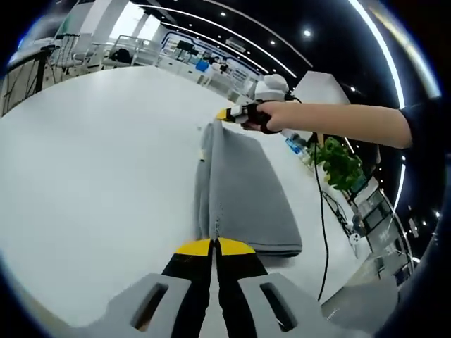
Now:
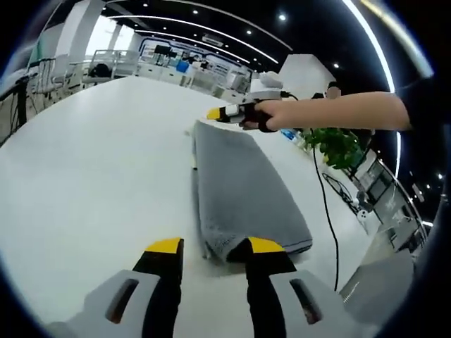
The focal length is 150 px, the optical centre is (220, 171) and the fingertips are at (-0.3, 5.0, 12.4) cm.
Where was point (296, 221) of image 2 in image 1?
[290, 231]
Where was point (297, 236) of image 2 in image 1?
[288, 239]
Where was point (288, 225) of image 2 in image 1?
[282, 233]
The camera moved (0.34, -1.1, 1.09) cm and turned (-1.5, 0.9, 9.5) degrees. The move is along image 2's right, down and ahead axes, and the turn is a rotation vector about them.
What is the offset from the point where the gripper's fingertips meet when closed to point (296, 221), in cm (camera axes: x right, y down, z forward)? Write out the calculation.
Match in image 1: (290, 231)
Lens distortion: too large to triangulate
Depth by eye ≈ 19.7 cm
Right of the camera ≈ 11.6 cm
Down from the camera ≈ 7.6 cm
Offset = (right, down, depth) - fingertips = (11.6, 7.6, 19.7) - (-0.3, 5.0, 12.4) = (11.9, 2.6, 7.3) cm
Would the fingertips close on that exact spot? no
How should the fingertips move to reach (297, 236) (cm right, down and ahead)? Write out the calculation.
Match in image 1: (288, 239)
Lens distortion: too large to triangulate
Depth by eye ≈ 17.3 cm
Right of the camera ≈ 10.6 cm
Down from the camera ≈ 9.1 cm
Offset = (right, down, depth) - fingertips = (10.6, 9.1, 17.3) - (-0.3, 5.0, 12.4) = (10.9, 4.1, 4.9) cm
Would the fingertips close on that exact spot? no
